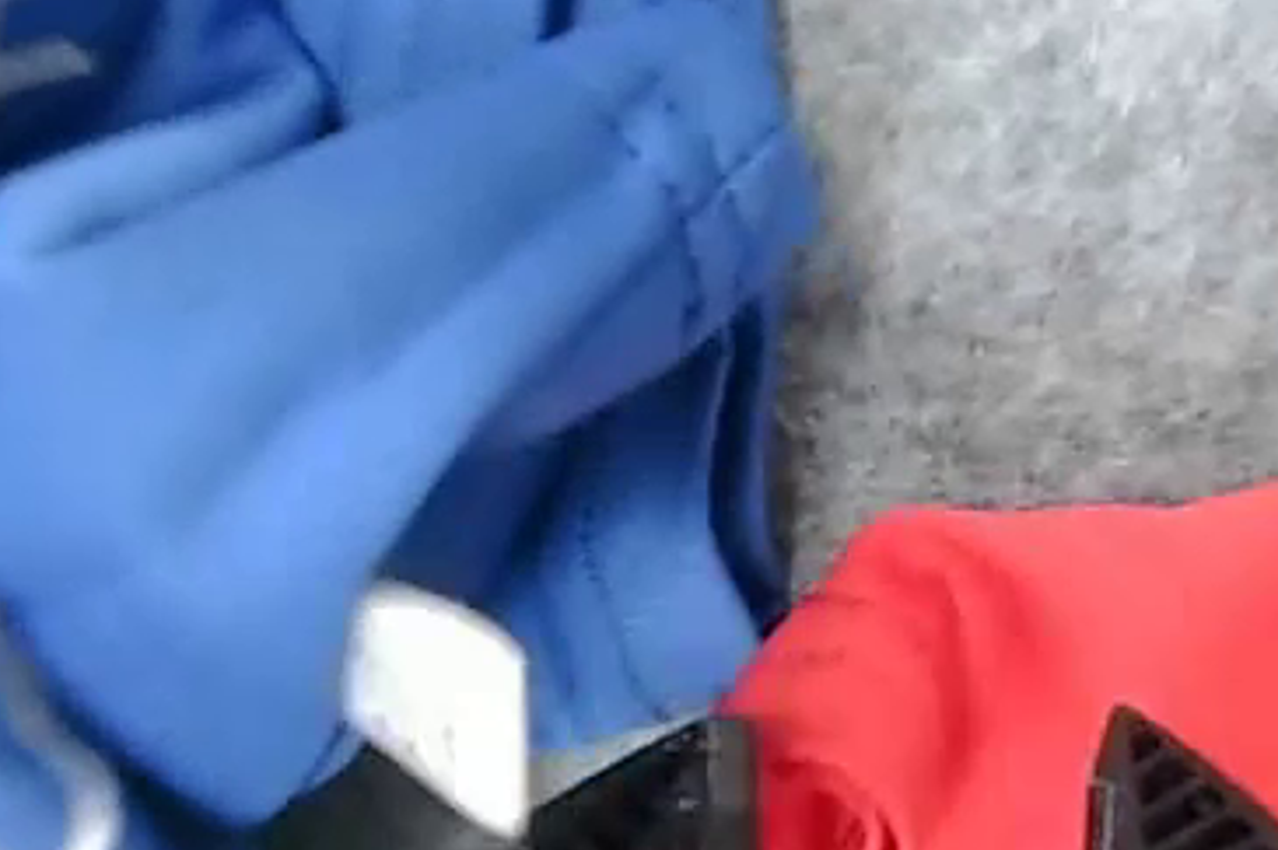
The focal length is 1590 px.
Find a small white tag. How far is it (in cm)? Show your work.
Pixel: (439, 676)
Endpoints: (354, 623), (526, 754)
Span in the image = √((526 - 354)² + (754 - 623)²) = 216 px
Physical span ≈ 1.5 cm
Depth = focal length × physical span / span in the image = 1590 × 1.5 / 216 = 11.0 cm
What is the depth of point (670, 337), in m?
0.118
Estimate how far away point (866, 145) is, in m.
0.139
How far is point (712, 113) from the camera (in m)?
0.118
